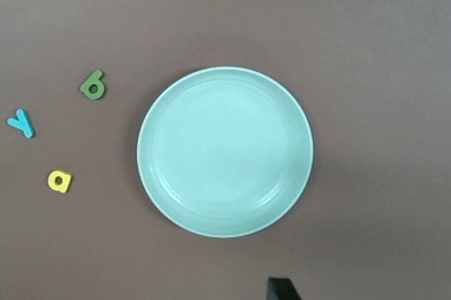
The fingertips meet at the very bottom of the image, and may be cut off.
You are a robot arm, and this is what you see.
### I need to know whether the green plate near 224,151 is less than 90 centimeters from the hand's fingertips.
Yes

